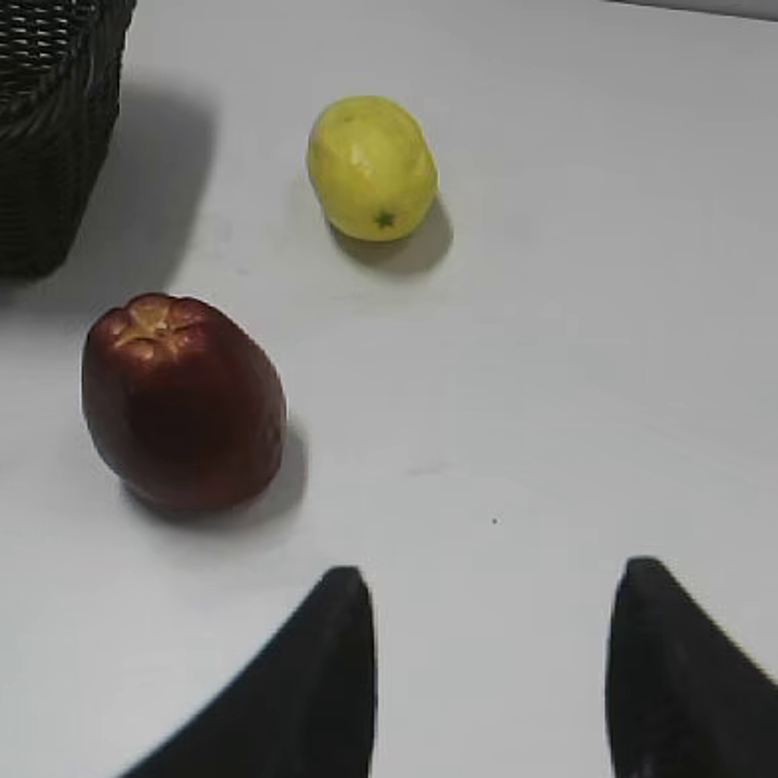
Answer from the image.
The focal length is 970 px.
For the red apple, the width is 74 millimetres.
The real width of the lemon is roughly 62 millimetres.
When the red apple and the lemon are compared by camera distance, the farther is the lemon.
